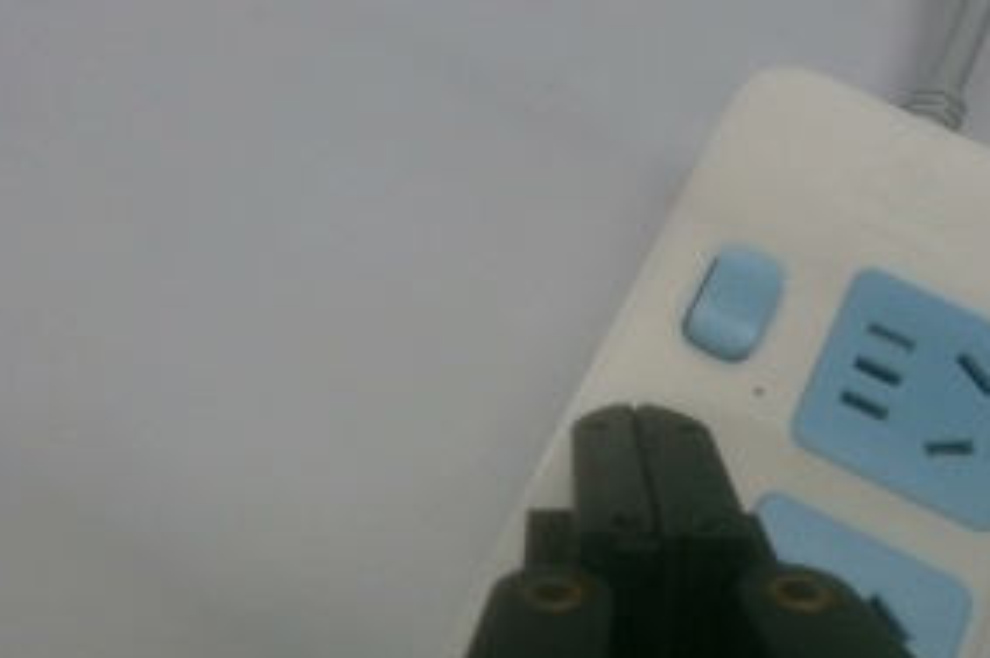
* **gripper opening for the light blue switch near <732, 306>:** 1 centimeter.
